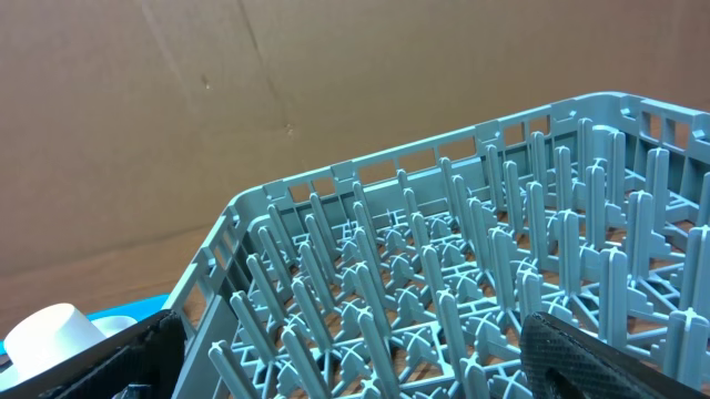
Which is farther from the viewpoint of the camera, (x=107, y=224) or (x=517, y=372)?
(x=107, y=224)

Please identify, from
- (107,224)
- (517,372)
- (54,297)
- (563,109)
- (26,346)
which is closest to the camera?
(517,372)

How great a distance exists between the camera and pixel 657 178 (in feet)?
1.111

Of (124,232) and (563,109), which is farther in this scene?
(124,232)

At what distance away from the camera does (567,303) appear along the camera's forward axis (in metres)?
0.303

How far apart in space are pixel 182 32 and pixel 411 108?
1.206 ft

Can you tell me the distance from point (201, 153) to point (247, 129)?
3.86 inches

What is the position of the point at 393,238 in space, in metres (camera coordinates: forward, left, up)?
(0.440, -0.050, -0.050)

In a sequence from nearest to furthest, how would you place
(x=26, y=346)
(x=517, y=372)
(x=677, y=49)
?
(x=517, y=372) → (x=26, y=346) → (x=677, y=49)

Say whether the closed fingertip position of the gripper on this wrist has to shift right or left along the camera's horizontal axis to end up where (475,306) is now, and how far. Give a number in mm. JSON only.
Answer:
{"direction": "right", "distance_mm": 115}

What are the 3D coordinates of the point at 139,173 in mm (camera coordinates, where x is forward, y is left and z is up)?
(644, 383, 45)

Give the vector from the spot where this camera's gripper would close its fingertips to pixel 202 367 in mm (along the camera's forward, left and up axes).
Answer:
(200, 123, -105)

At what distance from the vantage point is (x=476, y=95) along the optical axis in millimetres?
560

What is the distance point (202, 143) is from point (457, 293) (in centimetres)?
48.4

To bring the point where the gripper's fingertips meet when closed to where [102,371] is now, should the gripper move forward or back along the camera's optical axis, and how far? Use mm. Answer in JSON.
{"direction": "back", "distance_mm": 29}

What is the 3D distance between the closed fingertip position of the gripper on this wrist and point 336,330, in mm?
278

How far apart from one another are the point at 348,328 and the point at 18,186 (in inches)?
28.31

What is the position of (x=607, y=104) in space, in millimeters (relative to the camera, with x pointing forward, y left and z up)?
(421, -302, 111)

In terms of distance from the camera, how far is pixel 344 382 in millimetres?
294

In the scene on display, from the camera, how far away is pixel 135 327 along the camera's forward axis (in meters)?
0.079

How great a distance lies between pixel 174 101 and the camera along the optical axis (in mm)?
585

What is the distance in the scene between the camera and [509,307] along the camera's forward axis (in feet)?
1.008

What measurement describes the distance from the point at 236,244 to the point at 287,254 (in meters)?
0.069

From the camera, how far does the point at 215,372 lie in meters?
0.308

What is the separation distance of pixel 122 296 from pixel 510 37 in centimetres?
69.3

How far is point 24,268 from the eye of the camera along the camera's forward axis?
2.466 feet

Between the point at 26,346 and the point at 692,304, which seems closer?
the point at 692,304
